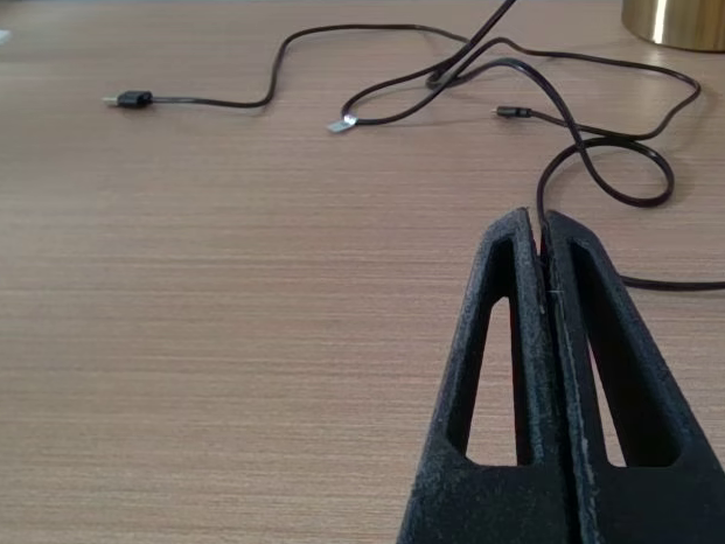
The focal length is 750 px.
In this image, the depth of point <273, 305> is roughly 341 mm.
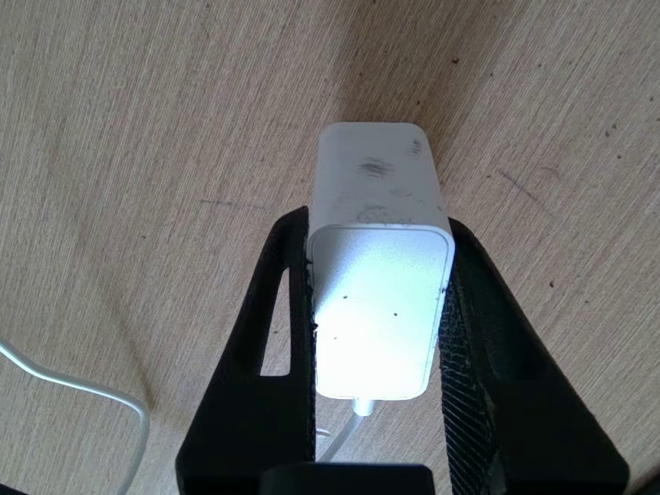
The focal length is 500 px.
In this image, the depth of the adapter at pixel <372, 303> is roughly 109 mm.
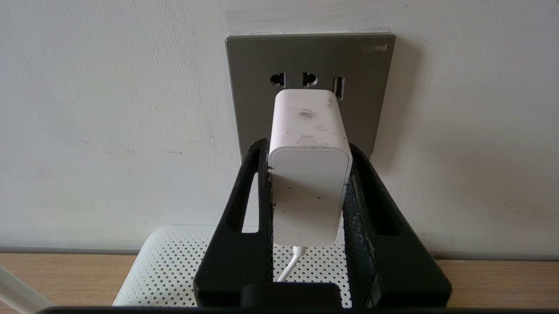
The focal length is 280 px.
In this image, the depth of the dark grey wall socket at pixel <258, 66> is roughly 143 mm.
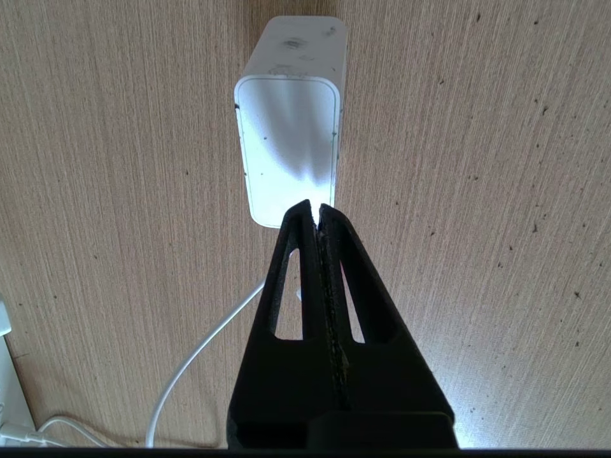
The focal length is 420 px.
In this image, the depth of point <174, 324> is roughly 232 mm.
